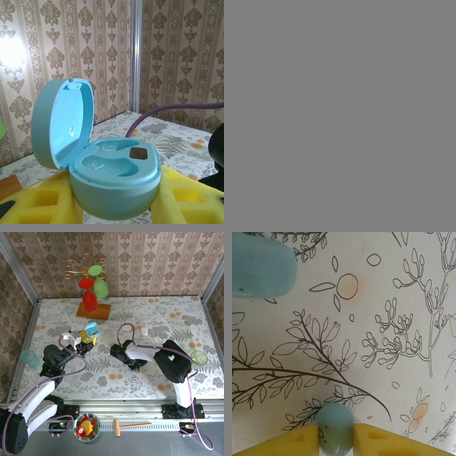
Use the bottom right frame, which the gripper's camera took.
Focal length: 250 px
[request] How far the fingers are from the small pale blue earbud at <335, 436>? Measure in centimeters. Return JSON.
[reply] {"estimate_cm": 0.2}
